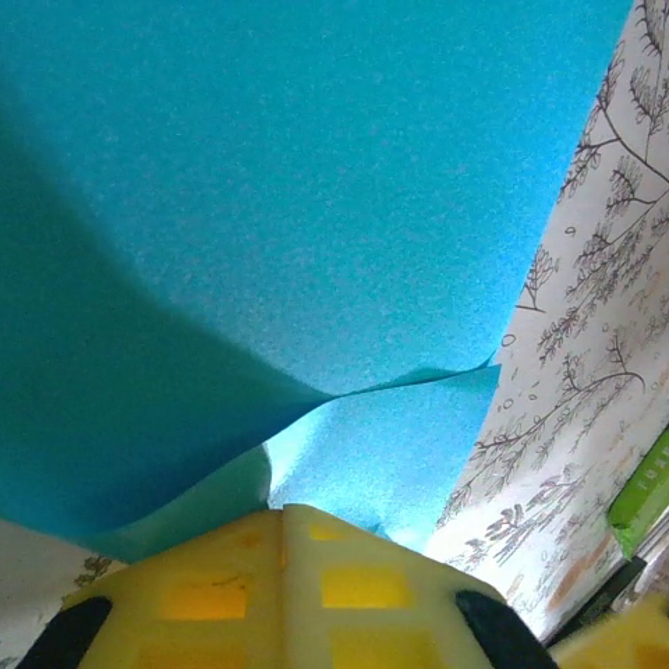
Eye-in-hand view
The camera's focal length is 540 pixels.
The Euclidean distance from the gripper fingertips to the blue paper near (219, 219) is 0.058 m.
